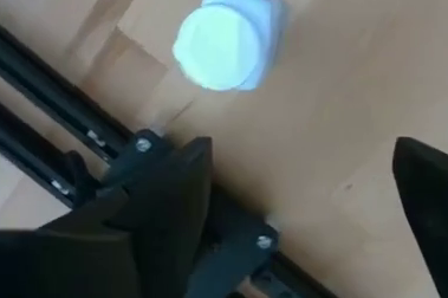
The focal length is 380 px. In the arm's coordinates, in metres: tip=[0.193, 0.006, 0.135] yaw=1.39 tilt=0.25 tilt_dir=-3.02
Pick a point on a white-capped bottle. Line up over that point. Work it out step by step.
White-capped bottle: pixel (226, 44)
Where the gripper would land: (300, 97)
Offset right in the picture ≈ -0.033 m
Offset up in the picture ≈ 0.035 m
Picture right, in the arm's axes = (cos(yaw), sin(yaw)) = (cos(1.39), sin(1.39)) = (0.180, 0.984)
Picture up, in the arm's axes = (-sin(yaw), cos(yaw)) = (-0.984, 0.180)
Move = offset right × picture right + offset up × picture up = -0.033 × (0.180, 0.984) + 0.035 × (-0.984, 0.180) = (-0.040, -0.026) m
Goal = tip + move = (0.193, 0.006) + (-0.040, -0.026) = (0.153, -0.020) m
Length of the move = √((-0.040)² + (-0.026)²) = 0.048 m
Already lined up (within 0.02 m)? 0.048 ≥ 0.02, so no
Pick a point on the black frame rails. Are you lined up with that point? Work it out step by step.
Black frame rails: pixel (2, 121)
Where the gripper would land: (300, 97)
Offset right in the picture ≈ -0.225 m
Offset up in the picture ≈ -0.020 m
Picture right, in the arm's axes = (cos(yaw), sin(yaw)) = (cos(1.39), sin(1.39)) = (0.180, 0.984)
Picture up, in the arm's axes = (-sin(yaw), cos(yaw)) = (-0.984, 0.180)
Move = offset right × picture right + offset up × picture up = -0.225 × (0.180, 0.984) + (-0.020) × (-0.984, 0.180) = (-0.021, -0.225) m
Goal = tip + move = (0.193, 0.006) + (-0.021, -0.225) = (0.172, -0.219) m
Length of the move = √((-0.021)² + (-0.225)²) = 0.226 m
Lined up (within 0.02 m)? 0.226 ≥ 0.02, so no
